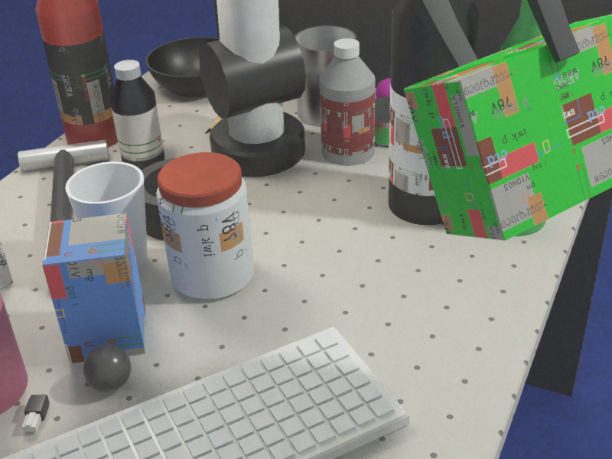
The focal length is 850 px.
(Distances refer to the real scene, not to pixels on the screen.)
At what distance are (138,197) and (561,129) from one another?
17.96 inches

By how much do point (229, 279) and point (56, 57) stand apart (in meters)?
0.403

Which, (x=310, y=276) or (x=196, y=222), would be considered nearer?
(x=196, y=222)

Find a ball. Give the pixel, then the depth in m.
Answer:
[106, 368], 0.752 m

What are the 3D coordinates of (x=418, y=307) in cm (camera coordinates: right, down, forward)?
(11.2, 7.8, 85.3)

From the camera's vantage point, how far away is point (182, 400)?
2.436ft

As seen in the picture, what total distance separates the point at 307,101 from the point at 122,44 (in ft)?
6.900

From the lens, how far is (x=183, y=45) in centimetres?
129.7

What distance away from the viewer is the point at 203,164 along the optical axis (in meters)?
0.845

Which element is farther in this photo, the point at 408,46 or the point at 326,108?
the point at 326,108

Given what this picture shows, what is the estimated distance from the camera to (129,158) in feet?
3.540

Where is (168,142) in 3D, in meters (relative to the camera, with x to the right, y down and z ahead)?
(-0.184, -0.116, 1.143)

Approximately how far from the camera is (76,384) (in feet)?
2.582

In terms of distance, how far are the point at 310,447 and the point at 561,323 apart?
96.5cm

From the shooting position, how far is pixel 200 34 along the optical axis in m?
3.126

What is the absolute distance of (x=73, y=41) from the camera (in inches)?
41.10

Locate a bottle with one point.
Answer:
[135,117]

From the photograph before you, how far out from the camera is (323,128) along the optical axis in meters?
1.066

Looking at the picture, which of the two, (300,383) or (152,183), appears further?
(152,183)
